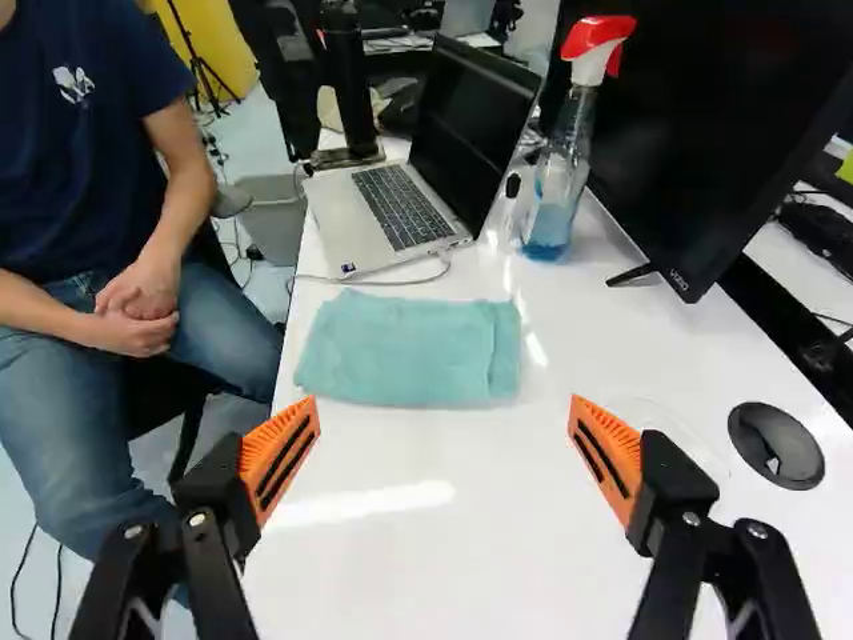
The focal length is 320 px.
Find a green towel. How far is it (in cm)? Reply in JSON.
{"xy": [409, 351], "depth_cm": 35.6}
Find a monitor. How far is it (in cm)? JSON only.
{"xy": [719, 119], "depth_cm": 30.1}
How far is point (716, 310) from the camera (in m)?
0.414
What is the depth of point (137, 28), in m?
0.493
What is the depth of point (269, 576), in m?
0.240
